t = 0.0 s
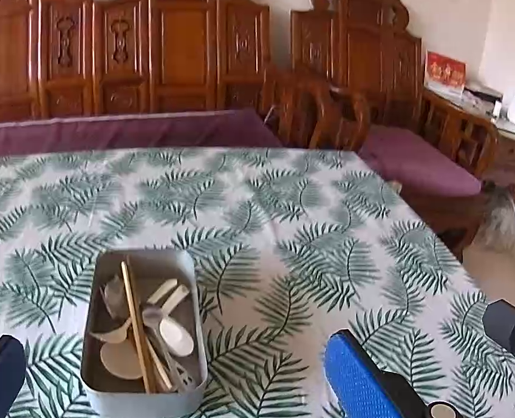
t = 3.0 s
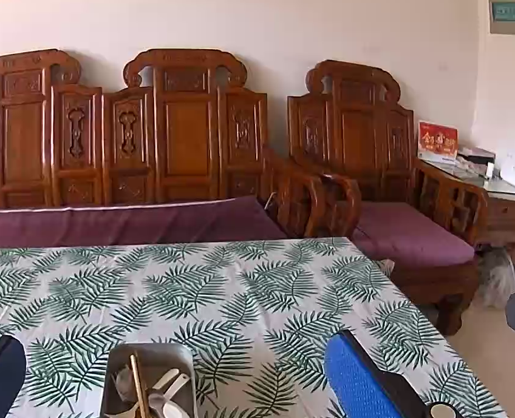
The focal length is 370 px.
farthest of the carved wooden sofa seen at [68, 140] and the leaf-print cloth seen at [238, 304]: The carved wooden sofa.
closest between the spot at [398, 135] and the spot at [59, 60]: The spot at [59, 60].
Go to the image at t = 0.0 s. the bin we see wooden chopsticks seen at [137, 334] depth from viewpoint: 15 inches.
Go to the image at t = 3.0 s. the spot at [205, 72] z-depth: 59 inches.
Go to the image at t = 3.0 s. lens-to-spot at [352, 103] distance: 67 inches.
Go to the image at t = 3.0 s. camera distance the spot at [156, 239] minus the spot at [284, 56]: -16 inches.
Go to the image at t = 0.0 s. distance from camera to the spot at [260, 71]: 58 inches.
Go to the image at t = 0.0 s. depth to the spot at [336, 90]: 44 inches.
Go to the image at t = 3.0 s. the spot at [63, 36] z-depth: 52 inches.
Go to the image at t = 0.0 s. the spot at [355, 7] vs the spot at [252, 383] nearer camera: The spot at [252, 383].
